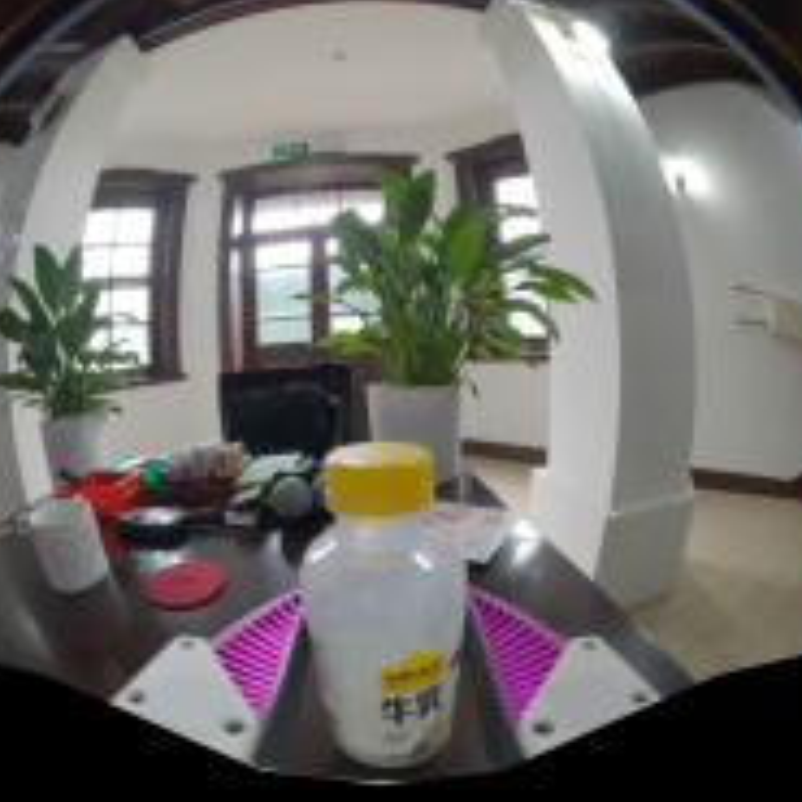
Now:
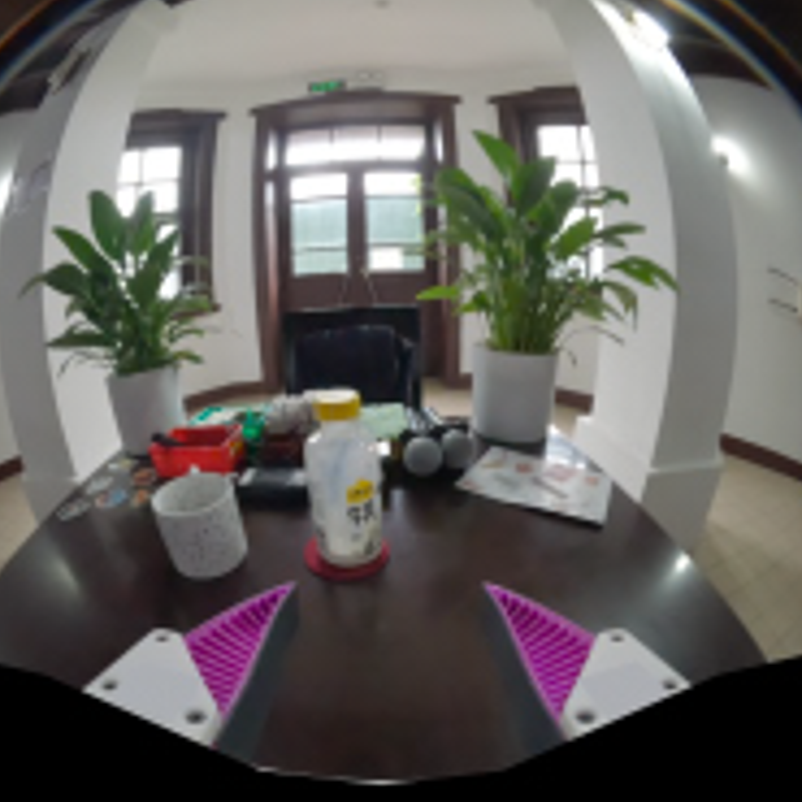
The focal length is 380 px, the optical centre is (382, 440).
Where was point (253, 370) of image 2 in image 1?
[214, 436]
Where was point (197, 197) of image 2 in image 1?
[166, 262]
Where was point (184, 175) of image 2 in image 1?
[155, 239]
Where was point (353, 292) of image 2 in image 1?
[316, 361]
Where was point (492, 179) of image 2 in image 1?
hidden
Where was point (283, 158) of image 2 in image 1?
[250, 225]
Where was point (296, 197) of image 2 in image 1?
[262, 265]
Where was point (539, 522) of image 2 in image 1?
hidden
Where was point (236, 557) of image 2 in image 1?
[91, 576]
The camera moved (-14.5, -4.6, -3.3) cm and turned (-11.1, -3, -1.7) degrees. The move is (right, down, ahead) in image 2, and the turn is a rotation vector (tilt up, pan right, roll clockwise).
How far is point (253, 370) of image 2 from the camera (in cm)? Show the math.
In image 1: (214, 436)
Lens distortion: too large to triangulate
Depth: about 340.9 cm
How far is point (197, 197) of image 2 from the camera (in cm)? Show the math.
In image 1: (166, 262)
Lens distortion: too large to triangulate
Depth: about 257.4 cm
